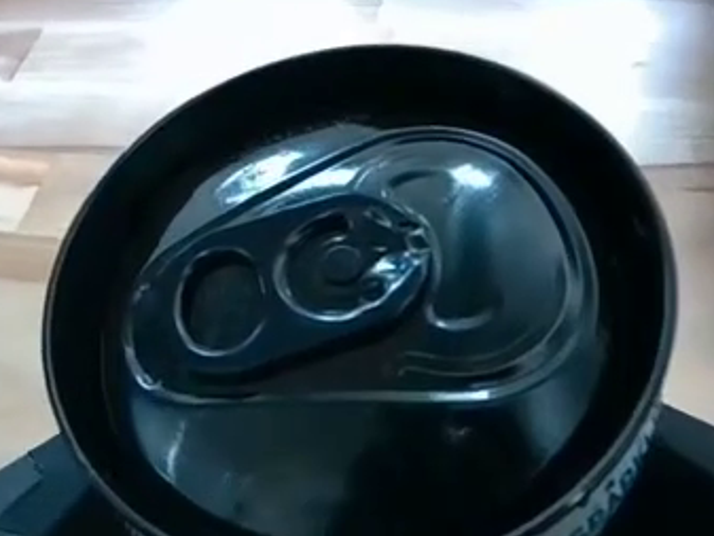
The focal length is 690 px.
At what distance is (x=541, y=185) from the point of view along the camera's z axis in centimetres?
8.5

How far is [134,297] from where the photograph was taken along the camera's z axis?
8.5 cm

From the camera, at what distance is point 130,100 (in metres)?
0.309

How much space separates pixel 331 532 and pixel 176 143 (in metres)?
0.058

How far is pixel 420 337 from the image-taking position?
76 millimetres

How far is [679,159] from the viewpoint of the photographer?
0.816 feet

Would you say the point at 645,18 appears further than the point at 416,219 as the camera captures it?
Yes

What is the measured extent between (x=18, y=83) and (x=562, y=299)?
1.073 feet

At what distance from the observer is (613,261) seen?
0.083 m

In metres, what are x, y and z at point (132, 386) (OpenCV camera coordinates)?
(-0.027, 0.014, 0.080)

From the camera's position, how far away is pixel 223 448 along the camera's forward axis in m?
0.074

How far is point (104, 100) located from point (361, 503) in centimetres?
28.6

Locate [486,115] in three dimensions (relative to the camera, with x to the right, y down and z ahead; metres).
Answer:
(0.017, -0.021, 0.094)

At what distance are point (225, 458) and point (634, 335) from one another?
0.154 feet

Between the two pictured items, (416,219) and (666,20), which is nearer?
(416,219)

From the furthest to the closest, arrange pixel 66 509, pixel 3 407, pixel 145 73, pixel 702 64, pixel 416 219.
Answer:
pixel 145 73 > pixel 702 64 > pixel 3 407 > pixel 416 219 > pixel 66 509

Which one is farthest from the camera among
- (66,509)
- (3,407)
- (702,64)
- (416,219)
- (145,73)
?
(145,73)

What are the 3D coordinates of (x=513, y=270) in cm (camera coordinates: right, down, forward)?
(1.8, 0.0, 7.9)

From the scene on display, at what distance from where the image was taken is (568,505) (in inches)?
2.58

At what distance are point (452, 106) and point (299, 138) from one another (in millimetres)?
22

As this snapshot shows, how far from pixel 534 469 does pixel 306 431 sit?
2.4cm

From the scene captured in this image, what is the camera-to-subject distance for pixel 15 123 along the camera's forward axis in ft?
1.024

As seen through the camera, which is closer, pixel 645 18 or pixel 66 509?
pixel 66 509
